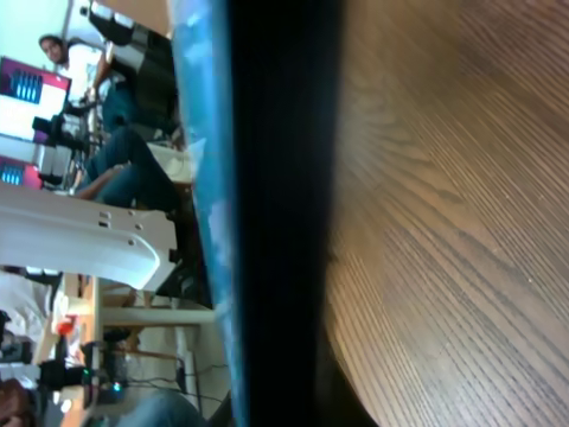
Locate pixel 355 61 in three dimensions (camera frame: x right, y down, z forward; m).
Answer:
(0.086, -0.184, 0.460)

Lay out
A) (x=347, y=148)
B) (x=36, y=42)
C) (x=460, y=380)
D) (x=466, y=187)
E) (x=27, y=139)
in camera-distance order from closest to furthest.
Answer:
1. (x=460, y=380)
2. (x=466, y=187)
3. (x=347, y=148)
4. (x=27, y=139)
5. (x=36, y=42)

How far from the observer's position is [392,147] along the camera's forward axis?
0.386 meters

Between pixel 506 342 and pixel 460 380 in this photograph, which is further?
pixel 460 380

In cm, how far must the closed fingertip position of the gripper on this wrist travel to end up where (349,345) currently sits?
31.3

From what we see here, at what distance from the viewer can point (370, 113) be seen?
42.2cm

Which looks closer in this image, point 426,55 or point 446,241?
point 446,241

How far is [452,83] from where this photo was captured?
0.340m

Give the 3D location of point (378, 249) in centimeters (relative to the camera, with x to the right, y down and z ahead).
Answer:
(9.4, 3.6, 37.6)

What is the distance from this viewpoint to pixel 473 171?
1.010ft

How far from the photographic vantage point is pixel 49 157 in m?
2.379

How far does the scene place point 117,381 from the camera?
1.287 meters

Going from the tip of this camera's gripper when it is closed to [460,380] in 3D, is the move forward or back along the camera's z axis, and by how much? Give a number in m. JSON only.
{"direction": "forward", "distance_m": 0.191}

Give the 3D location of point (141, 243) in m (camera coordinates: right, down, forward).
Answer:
(-0.127, 0.027, 0.349)

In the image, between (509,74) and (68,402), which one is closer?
(509,74)

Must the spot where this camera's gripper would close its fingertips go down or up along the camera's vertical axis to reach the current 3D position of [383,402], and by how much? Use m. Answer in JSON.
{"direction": "down", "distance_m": 0.134}

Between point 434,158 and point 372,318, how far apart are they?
0.161 m

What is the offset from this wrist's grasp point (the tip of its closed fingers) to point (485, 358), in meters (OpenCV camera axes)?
(0.143, 0.072, 0.179)

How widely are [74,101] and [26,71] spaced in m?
0.315

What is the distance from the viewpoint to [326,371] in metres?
0.071

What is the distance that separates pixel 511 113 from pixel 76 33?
12.165 ft

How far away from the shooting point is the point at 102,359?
51.05 inches

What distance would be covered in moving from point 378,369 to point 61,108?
8.427ft

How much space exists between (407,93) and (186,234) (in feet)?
0.858

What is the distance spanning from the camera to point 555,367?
0.236 m

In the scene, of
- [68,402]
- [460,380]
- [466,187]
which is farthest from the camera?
[68,402]

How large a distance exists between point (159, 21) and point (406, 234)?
25.58 inches
